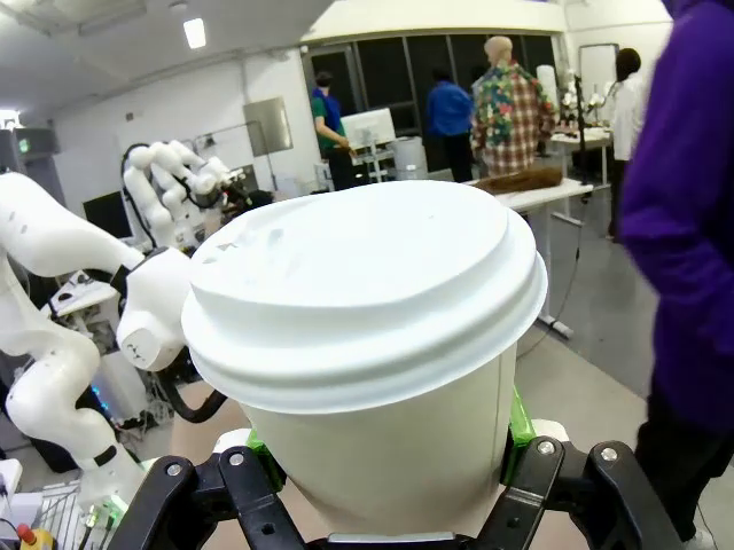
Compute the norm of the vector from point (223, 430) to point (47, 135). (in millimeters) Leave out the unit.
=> 6340
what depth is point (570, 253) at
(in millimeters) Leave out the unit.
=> 3236
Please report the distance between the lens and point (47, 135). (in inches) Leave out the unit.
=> 180
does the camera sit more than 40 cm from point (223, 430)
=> yes
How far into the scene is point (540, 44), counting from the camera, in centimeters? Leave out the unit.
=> 604
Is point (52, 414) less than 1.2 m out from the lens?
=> yes
